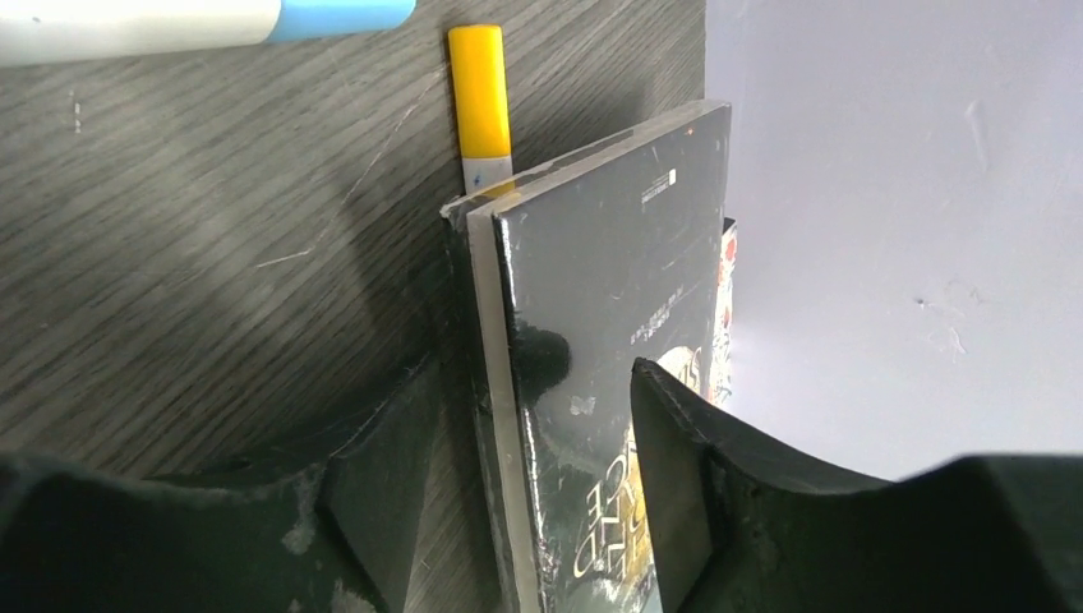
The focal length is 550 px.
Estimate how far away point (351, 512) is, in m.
0.082
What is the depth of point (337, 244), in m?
0.119
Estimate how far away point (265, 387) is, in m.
0.112
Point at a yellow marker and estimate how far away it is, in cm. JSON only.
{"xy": [475, 41], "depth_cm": 12.8}
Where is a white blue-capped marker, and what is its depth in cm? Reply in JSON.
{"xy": [54, 31], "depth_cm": 6.8}
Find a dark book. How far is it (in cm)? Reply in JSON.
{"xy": [584, 243], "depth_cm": 13.8}
